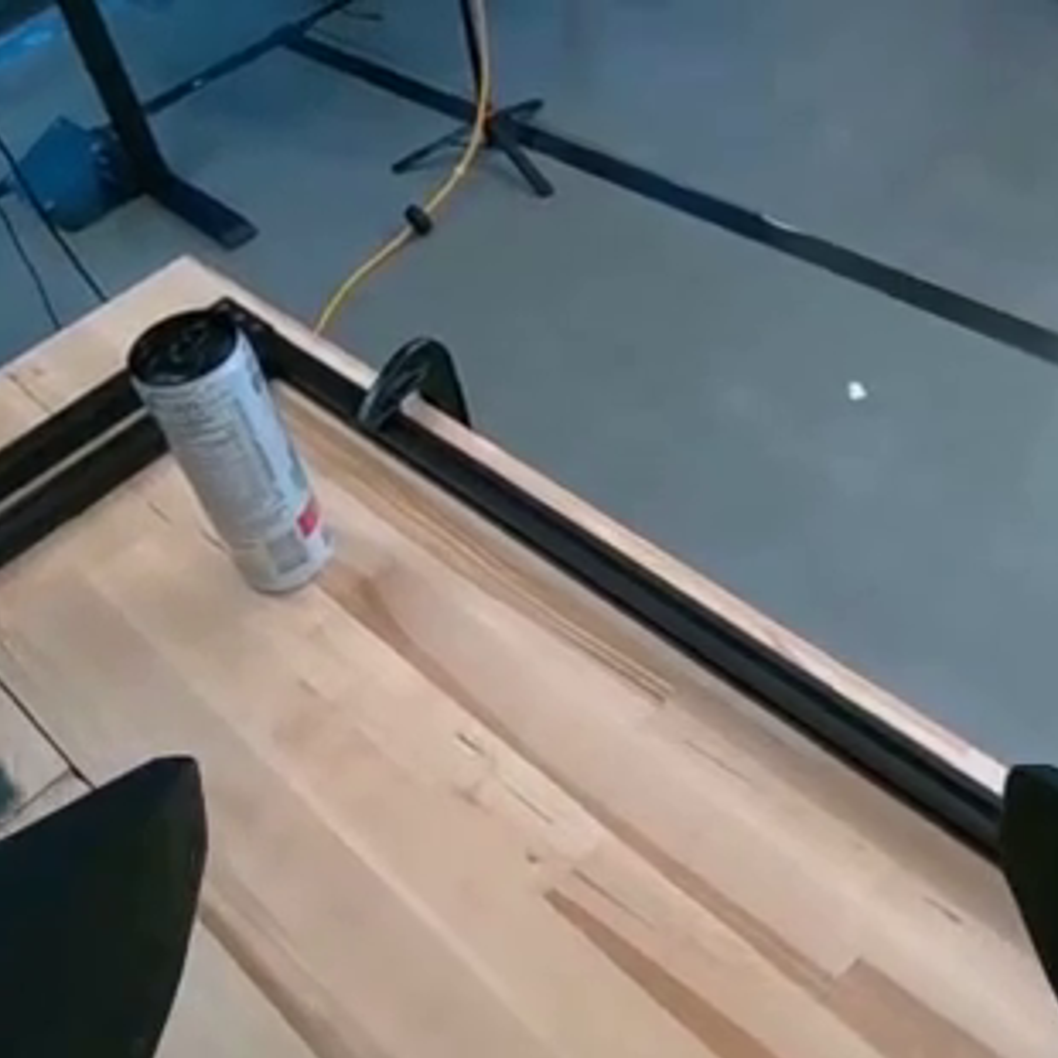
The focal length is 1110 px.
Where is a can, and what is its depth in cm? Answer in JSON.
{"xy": [189, 360], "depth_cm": 52.5}
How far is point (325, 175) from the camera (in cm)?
264.7
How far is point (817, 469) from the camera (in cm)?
182.1
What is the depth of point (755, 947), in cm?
46.7
